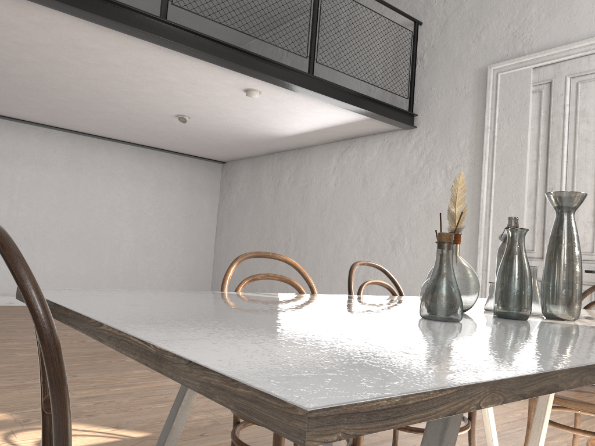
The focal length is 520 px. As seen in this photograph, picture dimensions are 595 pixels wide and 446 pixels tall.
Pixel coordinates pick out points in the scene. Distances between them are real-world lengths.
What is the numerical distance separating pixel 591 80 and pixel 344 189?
9.70 feet

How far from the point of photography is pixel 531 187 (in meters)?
4.65

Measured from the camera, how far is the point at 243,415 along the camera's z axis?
47 cm

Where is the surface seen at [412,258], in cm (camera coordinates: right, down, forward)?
(124, 33, 555)

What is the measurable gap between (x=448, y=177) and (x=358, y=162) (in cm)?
134

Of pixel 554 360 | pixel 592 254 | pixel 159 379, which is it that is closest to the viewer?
pixel 554 360

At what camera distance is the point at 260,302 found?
133 centimetres

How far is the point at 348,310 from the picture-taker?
4.31 feet

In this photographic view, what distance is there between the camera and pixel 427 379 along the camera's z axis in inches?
21.9

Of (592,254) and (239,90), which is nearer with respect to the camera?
(592,254)

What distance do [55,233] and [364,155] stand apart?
14.4ft

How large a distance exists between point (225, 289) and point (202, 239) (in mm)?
7026

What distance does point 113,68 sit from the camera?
457cm

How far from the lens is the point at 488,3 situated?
514 centimetres

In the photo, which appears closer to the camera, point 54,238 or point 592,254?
point 592,254

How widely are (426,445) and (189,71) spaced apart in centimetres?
421

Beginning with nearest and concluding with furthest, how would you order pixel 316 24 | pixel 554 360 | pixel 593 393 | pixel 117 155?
1. pixel 554 360
2. pixel 593 393
3. pixel 316 24
4. pixel 117 155

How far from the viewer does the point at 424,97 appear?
5.64 meters

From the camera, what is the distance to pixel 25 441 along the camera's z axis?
230cm

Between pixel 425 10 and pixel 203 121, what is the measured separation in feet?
9.29

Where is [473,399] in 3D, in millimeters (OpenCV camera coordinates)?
(189, 185, 553)

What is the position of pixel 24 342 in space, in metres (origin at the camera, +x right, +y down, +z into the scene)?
(-2.38, 1.00, 4.49)

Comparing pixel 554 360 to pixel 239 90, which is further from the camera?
pixel 239 90
